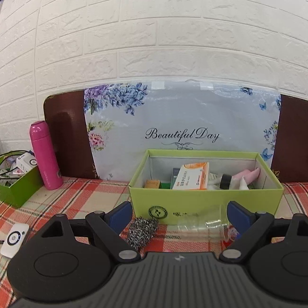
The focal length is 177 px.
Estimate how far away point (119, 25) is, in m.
0.31
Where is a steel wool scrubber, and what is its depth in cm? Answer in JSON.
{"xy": [143, 228], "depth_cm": 27.1}
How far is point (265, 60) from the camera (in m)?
0.34
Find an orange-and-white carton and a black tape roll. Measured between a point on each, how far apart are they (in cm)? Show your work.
Orange-and-white carton: at (192, 176), depth ≈ 35.1 cm
Black tape roll: at (227, 181), depth ≈ 33.9 cm
Gap across the image ≈ 6.9 cm
Depth gap = 35.1 - 33.9 = 1.2 cm
Straight-line distance = √(gap across the image² + depth gap²) = √(6.9² + 1.2²) = 7.0 cm
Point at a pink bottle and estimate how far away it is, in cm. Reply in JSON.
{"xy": [46, 156], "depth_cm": 38.0}
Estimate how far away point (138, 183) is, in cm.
32.6
